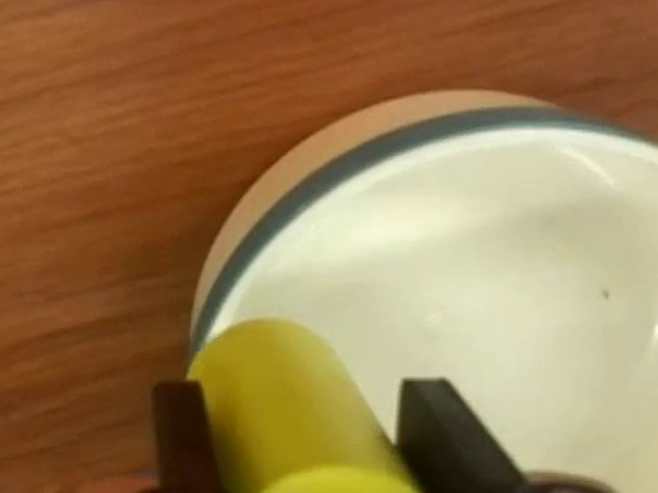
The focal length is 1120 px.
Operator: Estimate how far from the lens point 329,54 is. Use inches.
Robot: 10.6 inches
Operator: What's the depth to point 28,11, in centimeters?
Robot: 25.7 centimeters
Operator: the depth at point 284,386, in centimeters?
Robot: 16.5 centimeters
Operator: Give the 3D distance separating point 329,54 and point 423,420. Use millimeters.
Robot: 133 millimeters
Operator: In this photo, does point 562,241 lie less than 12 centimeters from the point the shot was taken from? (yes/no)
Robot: no
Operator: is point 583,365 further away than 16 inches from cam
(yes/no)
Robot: no
